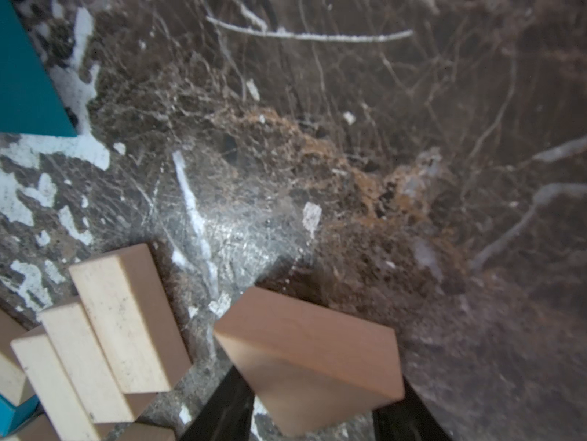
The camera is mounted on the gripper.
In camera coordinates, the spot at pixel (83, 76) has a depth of 10.4 cm.
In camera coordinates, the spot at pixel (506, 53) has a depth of 6.3 cm.
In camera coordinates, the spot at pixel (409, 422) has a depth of 5.9 cm.
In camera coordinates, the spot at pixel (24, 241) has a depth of 13.7 cm.
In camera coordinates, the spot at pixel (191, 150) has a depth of 9.8 cm.
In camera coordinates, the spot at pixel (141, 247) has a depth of 11.1 cm.
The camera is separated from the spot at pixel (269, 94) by 8.5 cm.
